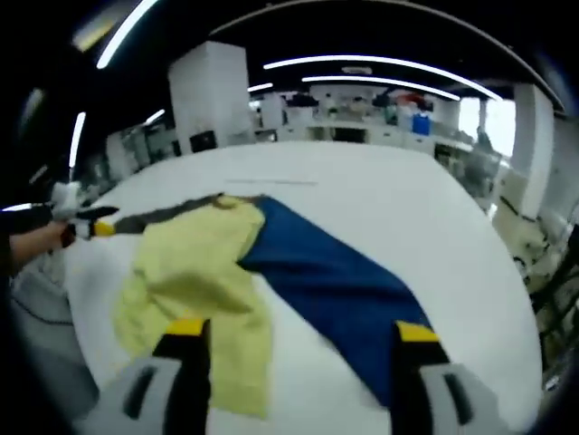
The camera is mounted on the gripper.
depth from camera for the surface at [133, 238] 33.3cm
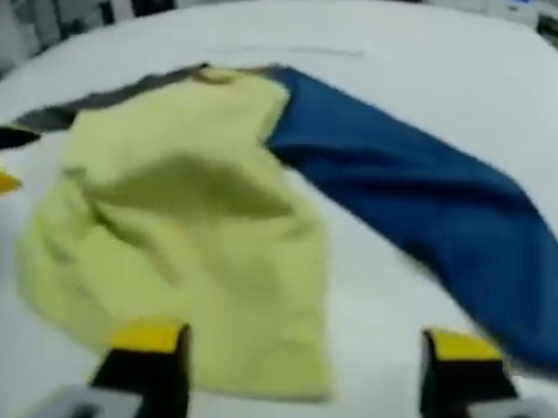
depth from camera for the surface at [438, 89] 29.7cm
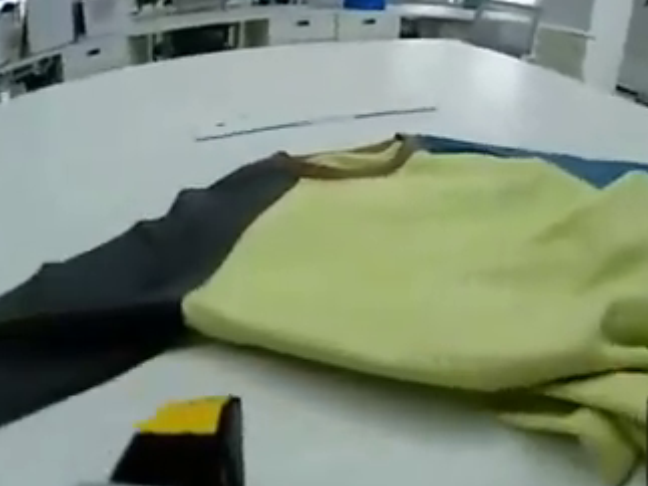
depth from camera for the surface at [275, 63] 78.5cm
